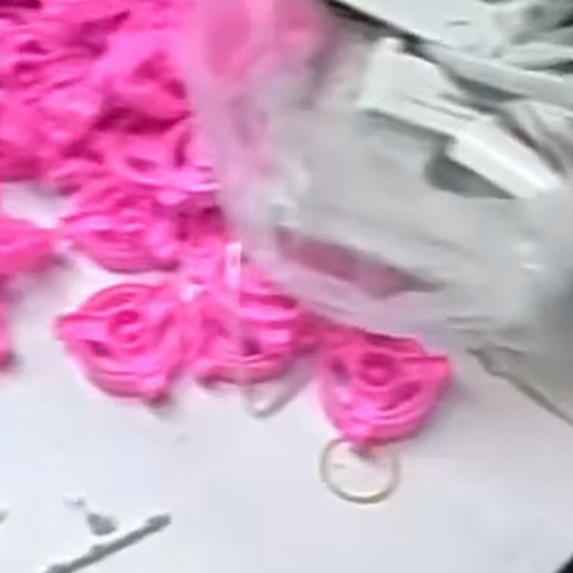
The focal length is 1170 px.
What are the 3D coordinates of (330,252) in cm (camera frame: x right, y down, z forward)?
(1.7, -1.3, 45.7)

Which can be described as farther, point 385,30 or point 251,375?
point 385,30

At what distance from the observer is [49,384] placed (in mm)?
489

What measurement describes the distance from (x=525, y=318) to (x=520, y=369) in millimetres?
51

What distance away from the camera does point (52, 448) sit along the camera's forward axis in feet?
1.557

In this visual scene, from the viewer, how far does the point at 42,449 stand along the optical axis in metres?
0.475

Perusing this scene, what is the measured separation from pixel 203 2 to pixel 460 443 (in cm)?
22.3

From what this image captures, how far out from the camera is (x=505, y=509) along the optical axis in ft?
1.505

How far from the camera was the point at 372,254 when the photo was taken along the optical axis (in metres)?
0.458

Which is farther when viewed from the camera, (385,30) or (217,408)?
(385,30)

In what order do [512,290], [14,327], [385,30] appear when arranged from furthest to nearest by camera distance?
[385,30] → [14,327] → [512,290]

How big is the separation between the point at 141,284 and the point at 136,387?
48mm

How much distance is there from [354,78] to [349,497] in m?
0.197

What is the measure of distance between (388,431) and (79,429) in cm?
12.5

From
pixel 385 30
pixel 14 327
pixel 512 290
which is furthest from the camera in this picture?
pixel 385 30

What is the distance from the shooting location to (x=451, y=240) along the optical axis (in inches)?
18.38

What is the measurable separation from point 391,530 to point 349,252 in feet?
0.351

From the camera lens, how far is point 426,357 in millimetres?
486

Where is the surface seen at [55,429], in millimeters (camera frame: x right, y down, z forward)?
(-94, 58, 479)

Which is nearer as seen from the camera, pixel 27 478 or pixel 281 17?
pixel 27 478

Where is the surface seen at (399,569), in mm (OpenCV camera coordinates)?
(42, 105, 447)

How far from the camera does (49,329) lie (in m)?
0.503

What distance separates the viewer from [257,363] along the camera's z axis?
0.477 m
